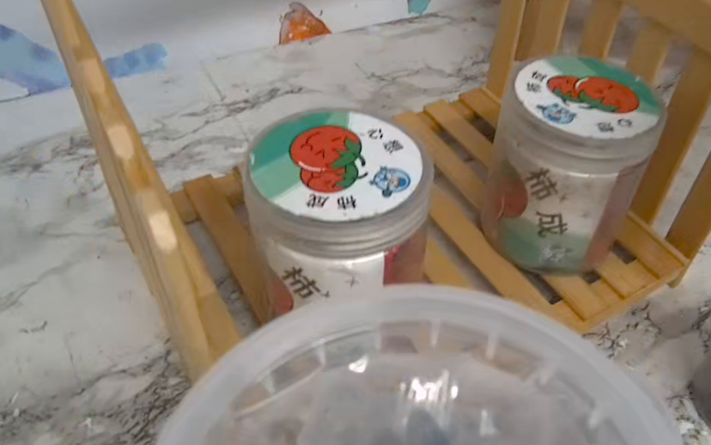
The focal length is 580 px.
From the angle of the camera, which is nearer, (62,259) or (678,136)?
(678,136)

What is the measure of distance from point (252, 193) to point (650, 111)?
201 mm

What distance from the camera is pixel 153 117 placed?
1.542ft

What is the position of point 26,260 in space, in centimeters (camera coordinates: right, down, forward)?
(-19.6, 2.4, 36.3)

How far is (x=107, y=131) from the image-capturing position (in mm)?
169

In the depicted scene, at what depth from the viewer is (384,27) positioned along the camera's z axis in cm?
58.4

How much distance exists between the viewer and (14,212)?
15.44 inches

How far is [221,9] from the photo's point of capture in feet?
1.770

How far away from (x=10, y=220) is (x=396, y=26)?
373mm

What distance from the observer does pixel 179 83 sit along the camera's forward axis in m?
0.506

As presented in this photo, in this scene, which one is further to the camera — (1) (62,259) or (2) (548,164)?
(1) (62,259)

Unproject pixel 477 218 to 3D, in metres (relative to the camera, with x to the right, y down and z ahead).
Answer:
(0.081, 0.000, 0.376)

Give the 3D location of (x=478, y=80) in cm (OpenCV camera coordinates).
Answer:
(11.2, -11.5, 52.3)

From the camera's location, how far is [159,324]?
0.329 meters

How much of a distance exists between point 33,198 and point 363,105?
24.9 cm

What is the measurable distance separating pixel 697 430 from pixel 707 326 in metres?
0.073

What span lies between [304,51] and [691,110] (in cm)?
33.9

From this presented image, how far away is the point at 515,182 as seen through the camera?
0.308 meters

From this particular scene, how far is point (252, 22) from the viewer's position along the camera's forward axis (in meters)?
0.557

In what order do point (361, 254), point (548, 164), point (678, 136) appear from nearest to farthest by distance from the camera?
1. point (361, 254)
2. point (548, 164)
3. point (678, 136)

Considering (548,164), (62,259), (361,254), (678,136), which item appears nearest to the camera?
(361,254)
